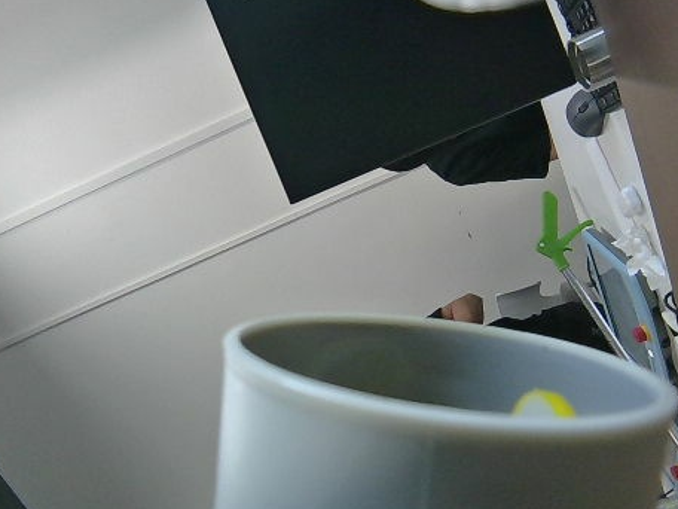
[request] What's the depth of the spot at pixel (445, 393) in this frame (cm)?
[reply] 16.6 cm
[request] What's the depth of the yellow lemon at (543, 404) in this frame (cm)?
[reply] 13.5 cm
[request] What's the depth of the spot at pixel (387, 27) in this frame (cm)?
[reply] 70.8 cm
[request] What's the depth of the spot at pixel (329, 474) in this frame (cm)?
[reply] 10.4 cm
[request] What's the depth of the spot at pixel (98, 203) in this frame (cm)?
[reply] 271.4 cm
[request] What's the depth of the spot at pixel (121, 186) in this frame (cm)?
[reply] 269.5 cm
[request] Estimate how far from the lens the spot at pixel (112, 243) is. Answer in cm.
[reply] 276.1 cm
